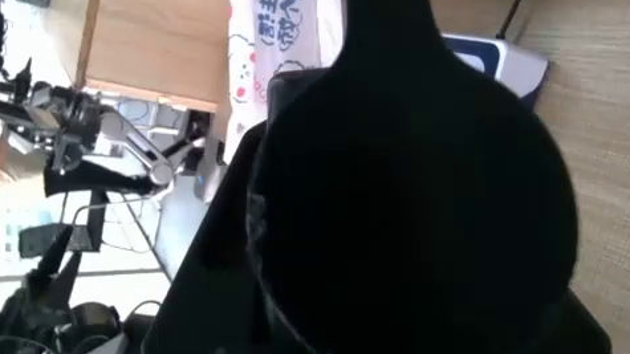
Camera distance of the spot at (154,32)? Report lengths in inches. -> 31.3 inches
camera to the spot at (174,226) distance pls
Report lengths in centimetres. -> 298.4 centimetres
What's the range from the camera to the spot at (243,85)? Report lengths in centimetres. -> 49.3 centimetres
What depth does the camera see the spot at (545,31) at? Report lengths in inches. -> 14.8 inches
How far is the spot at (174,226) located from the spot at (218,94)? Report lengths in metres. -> 2.272 metres
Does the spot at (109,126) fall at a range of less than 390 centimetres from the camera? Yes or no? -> yes
